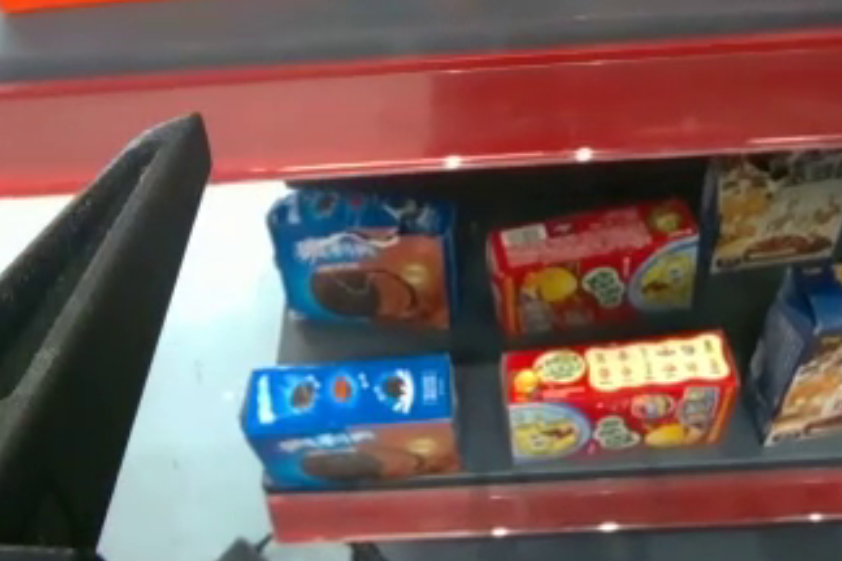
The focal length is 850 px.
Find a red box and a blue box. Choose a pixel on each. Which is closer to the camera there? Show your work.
Red box: pixel (593, 268), depth ≈ 58.9 cm
Blue box: pixel (346, 422), depth ≈ 50.9 cm
Comparison: 50.9 < 58.9
Closer to the camera: blue box
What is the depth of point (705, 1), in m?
0.277
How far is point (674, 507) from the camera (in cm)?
55.6
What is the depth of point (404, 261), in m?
0.603
